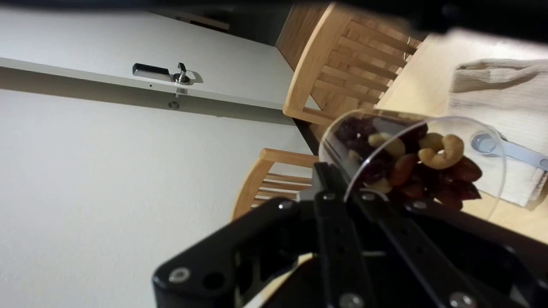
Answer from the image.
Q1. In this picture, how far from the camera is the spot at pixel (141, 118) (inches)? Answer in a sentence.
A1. Measured from the camera, the spot at pixel (141, 118) is 63.6in away.

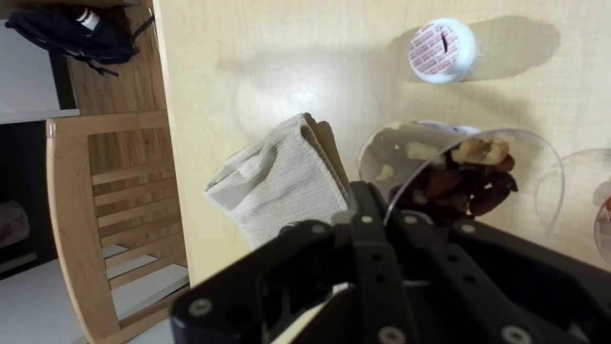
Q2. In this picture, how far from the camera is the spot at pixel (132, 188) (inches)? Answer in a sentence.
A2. Measured from the camera, the spot at pixel (132, 188) is 29.4in away.

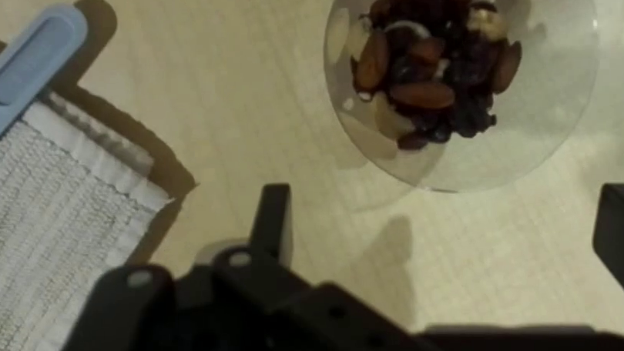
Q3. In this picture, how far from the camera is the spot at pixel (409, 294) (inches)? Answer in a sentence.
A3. Measured from the camera, the spot at pixel (409, 294) is 10.6in away.

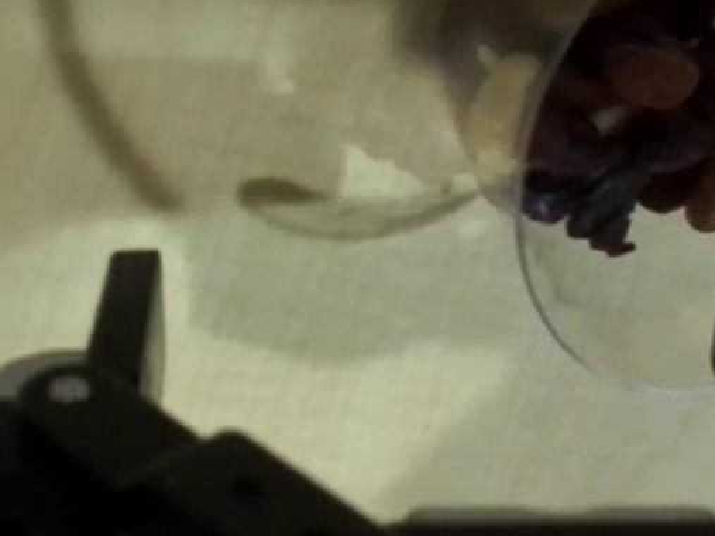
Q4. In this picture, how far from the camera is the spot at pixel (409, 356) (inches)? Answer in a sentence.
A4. Measured from the camera, the spot at pixel (409, 356) is 9.9in away.

